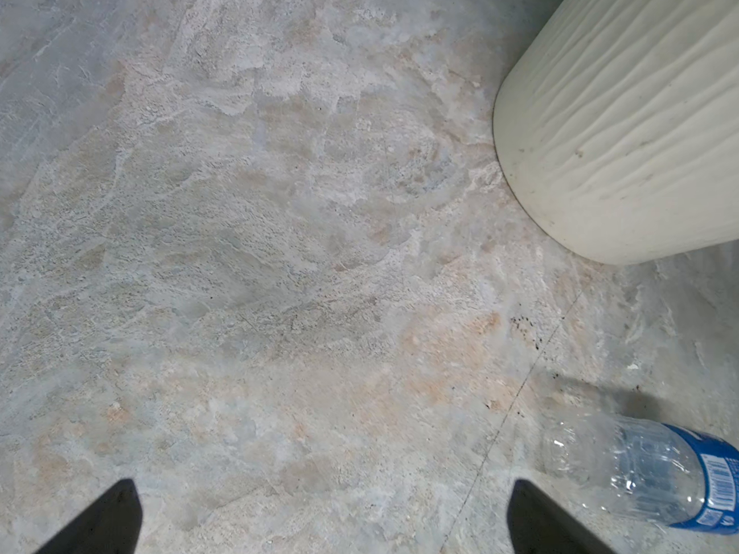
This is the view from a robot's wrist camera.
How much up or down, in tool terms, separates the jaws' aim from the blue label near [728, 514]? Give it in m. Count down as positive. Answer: 0.152
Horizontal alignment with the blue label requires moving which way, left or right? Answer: right
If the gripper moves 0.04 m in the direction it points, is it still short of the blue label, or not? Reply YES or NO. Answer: YES
